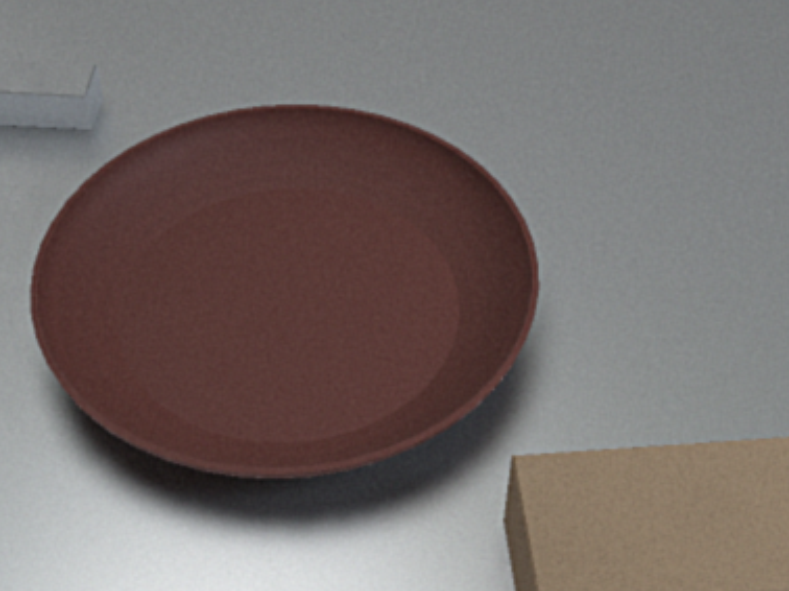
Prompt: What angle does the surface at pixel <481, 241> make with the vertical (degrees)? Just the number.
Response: 57

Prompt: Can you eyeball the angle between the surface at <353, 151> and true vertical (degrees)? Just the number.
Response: 54

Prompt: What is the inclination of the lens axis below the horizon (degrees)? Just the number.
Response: 47

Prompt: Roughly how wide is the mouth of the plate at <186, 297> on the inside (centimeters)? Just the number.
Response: 18

